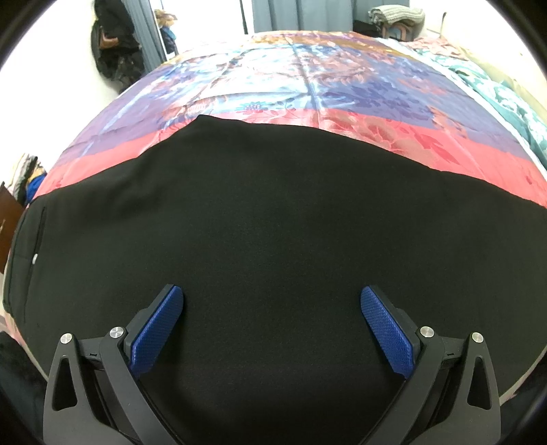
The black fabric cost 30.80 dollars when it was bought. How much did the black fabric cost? 30.80 dollars
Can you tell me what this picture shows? A large piece of black fabric is spread over a bed with a colorful, patterned cover, with two blue-padded gripper fingers in the foreground.
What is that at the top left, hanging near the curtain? Something dark, likely clothing or a bag
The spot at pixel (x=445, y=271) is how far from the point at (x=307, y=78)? 38.3 cm.
